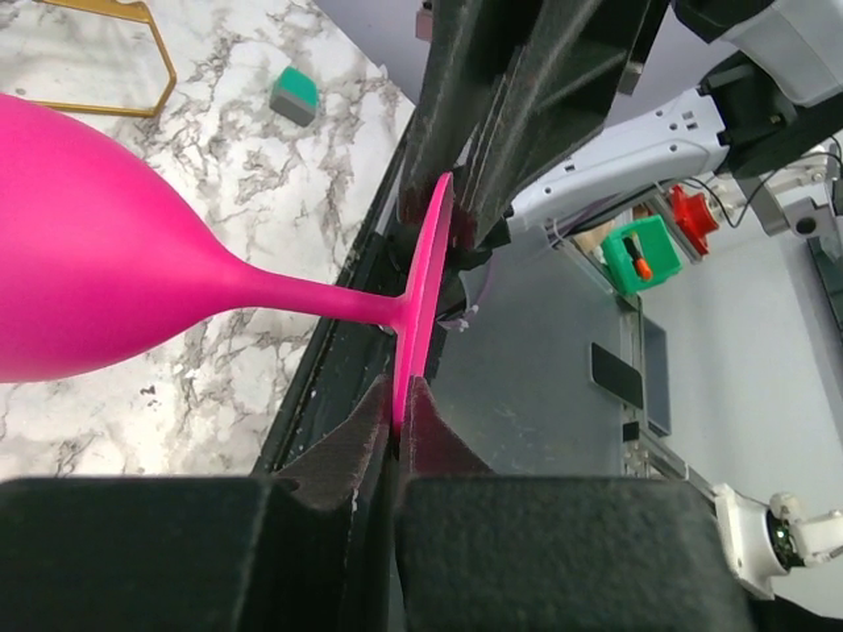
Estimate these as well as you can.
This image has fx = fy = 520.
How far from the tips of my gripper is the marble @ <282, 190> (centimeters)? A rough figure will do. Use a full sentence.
Measured from the fingertips, the marble @ <282, 190> is 40 centimeters away.

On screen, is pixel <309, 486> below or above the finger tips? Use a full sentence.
In the camera image, pixel <309, 486> is below the finger tips.

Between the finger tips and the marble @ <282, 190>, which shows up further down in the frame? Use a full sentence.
The finger tips are further down in the frame.

